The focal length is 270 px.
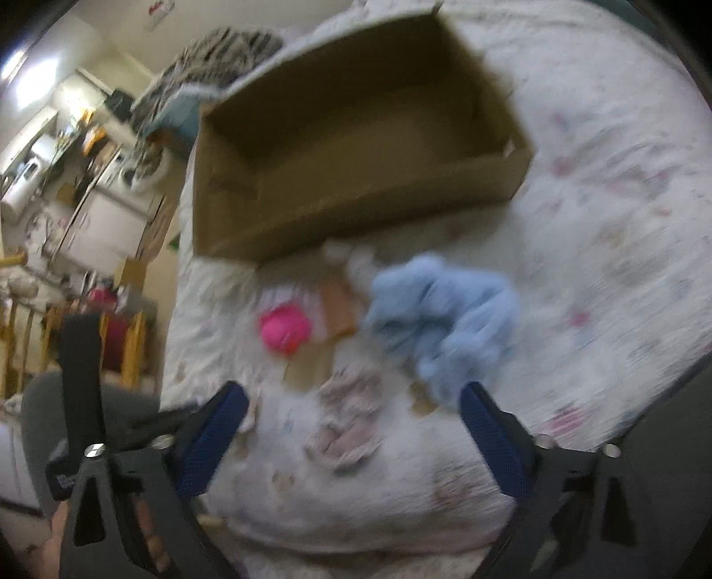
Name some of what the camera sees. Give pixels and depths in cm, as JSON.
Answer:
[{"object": "blue fluffy scrunchie", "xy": [445, 312], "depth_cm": 14.6}, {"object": "beige scrunchie", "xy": [347, 419], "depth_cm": 19.1}]

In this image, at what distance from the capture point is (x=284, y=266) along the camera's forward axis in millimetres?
279

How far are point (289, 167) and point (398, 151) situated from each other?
0.14 metres

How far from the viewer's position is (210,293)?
0.31 metres

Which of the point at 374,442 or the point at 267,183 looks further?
the point at 267,183

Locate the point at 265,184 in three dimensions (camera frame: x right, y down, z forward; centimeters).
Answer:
(-11.4, -16.1, 31.5)

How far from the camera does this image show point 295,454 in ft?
0.63

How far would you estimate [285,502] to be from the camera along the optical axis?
0.17 m

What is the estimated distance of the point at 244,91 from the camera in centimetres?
20.7

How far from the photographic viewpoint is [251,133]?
0.28 m

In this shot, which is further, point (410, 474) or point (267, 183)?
point (267, 183)

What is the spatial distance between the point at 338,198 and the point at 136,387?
5.080 feet

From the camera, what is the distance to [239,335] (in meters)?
0.28

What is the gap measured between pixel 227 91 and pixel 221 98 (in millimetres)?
43

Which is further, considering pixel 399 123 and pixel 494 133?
pixel 399 123

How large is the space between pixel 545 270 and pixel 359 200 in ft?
0.46

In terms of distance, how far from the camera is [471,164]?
135 mm

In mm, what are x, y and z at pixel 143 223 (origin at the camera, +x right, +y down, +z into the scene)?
(-2193, -885, 2137)
